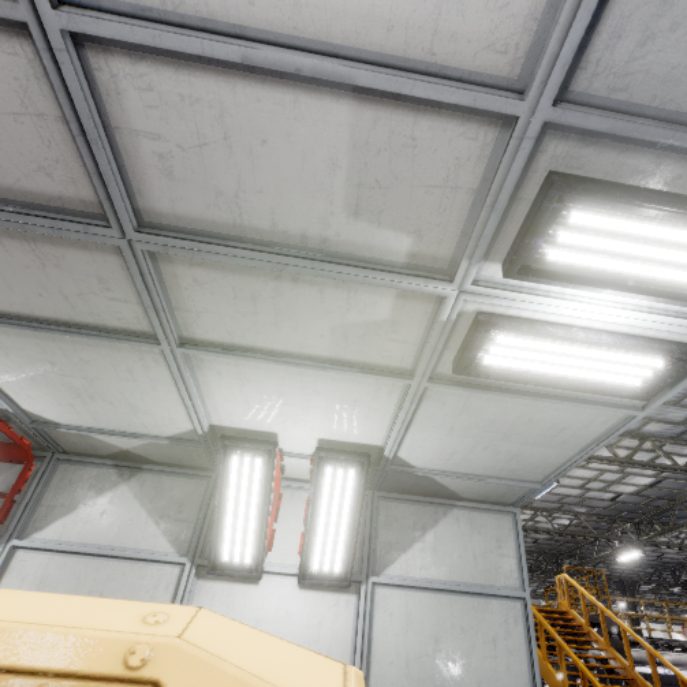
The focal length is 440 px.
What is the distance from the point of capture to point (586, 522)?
20182 millimetres

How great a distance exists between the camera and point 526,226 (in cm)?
227

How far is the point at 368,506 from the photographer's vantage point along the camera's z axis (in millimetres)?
5439

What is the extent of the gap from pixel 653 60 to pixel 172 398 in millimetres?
4153

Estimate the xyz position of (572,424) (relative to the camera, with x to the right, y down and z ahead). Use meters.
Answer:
(2.14, 0.76, 3.88)

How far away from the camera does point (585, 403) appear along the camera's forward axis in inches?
139

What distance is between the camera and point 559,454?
14.4 feet

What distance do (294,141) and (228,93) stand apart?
0.33 metres

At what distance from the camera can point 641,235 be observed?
7.36 feet

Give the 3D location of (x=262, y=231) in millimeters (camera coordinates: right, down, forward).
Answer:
(-452, -630, 2602)

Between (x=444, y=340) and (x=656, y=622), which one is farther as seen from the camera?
(x=656, y=622)

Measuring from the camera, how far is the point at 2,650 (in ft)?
2.64

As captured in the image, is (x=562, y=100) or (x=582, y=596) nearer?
(x=562, y=100)

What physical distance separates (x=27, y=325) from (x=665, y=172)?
4.24 metres

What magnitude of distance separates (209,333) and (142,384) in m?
1.17

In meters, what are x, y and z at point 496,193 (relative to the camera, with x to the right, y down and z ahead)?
(0.76, -0.73, 2.17)

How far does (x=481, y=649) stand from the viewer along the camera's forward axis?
4.58 metres

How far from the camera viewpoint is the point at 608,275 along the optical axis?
2437 mm

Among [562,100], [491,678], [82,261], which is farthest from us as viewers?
[491,678]

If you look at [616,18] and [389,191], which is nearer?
[616,18]

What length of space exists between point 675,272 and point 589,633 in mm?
12641

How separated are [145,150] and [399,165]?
4.12 ft

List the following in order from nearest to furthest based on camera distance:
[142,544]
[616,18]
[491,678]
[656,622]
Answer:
[616,18] < [491,678] < [142,544] < [656,622]
